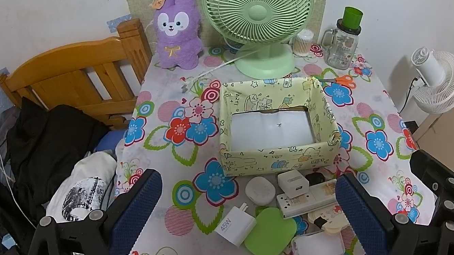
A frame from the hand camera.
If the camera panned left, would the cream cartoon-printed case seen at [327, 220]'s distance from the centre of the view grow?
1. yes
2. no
1. yes
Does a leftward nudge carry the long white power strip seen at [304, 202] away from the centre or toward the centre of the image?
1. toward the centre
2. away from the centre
1. toward the centre
